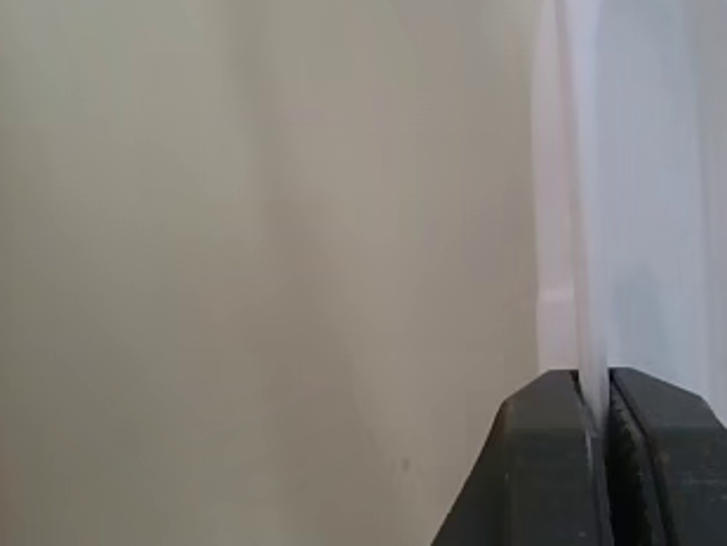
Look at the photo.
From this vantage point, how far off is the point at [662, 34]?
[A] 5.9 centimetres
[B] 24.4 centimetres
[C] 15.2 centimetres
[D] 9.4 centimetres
[C] 15.2 centimetres
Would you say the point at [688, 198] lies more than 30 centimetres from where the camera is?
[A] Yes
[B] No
[B] No
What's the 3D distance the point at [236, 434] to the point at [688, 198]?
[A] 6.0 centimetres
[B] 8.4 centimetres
[B] 8.4 centimetres
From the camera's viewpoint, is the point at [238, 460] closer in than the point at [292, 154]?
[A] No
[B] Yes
[B] Yes
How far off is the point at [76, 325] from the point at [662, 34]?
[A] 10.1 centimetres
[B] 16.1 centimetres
[A] 10.1 centimetres
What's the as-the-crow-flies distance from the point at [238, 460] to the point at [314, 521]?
1.7 centimetres
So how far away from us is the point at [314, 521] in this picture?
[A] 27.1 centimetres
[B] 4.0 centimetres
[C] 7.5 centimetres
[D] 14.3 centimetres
[D] 14.3 centimetres
